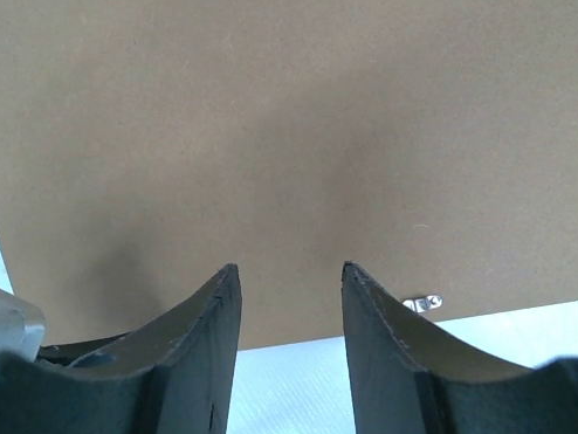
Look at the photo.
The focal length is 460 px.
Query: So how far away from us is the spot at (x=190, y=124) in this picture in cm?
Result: 28.2 cm
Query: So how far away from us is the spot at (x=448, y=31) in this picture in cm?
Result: 24.4 cm
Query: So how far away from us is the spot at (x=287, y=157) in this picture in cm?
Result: 27.3 cm
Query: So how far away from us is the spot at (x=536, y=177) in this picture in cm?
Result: 24.7 cm
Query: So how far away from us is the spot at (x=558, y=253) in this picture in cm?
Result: 25.1 cm
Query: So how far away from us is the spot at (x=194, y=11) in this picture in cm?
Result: 27.2 cm
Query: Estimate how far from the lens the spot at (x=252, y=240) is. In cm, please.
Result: 28.5 cm
